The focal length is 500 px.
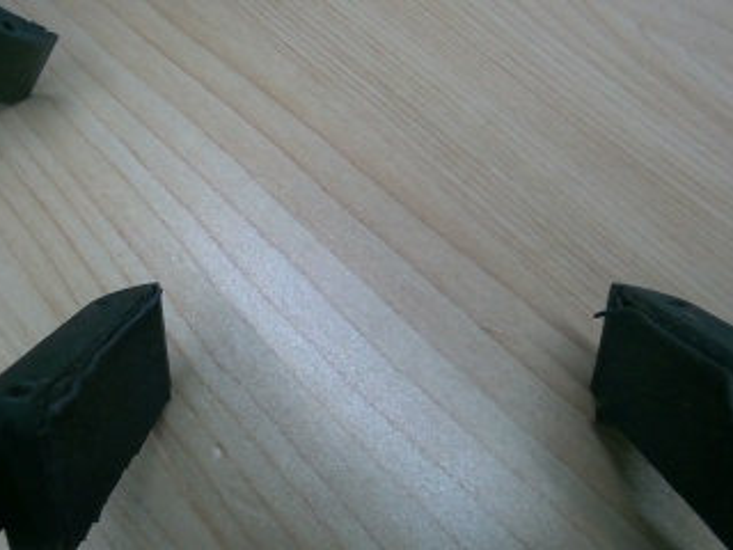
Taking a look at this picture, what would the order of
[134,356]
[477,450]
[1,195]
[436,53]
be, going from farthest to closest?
[436,53]
[1,195]
[477,450]
[134,356]

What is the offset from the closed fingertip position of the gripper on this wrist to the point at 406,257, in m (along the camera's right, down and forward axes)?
(0.007, -0.010, 0.003)

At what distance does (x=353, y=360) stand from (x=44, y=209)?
84 millimetres

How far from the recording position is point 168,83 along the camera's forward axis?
0.455ft

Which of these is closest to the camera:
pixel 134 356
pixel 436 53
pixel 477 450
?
pixel 134 356

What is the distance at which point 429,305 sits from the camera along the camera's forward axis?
0.362ft

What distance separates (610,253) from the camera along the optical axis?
118mm

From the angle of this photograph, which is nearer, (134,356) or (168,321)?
(134,356)

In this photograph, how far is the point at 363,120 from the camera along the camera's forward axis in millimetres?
135

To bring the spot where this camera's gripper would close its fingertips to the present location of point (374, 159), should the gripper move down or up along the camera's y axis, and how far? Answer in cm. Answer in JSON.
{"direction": "up", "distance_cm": 3.6}

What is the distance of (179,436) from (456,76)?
0.118 metres

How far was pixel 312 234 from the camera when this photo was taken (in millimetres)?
117

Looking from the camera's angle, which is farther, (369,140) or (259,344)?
(369,140)

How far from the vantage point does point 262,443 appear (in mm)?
95

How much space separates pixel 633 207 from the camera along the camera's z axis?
0.409 ft

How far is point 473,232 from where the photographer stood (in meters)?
0.120

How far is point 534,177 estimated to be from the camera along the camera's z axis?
12.8 centimetres

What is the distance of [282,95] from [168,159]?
0.120 ft

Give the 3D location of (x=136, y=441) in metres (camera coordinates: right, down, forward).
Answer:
(-0.035, 0.025, 0.074)

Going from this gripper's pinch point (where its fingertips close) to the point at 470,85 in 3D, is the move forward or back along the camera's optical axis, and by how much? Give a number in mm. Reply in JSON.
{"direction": "forward", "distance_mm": 29}

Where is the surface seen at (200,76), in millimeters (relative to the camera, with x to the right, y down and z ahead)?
(-48, -57, 140)

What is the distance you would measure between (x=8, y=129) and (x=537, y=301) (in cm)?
14.3

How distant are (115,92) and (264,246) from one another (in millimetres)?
68

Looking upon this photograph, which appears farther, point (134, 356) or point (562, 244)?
point (562, 244)

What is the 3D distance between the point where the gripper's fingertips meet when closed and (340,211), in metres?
0.025

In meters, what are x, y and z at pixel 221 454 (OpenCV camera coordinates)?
(-0.028, 0.034, 0.094)

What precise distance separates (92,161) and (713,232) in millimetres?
154
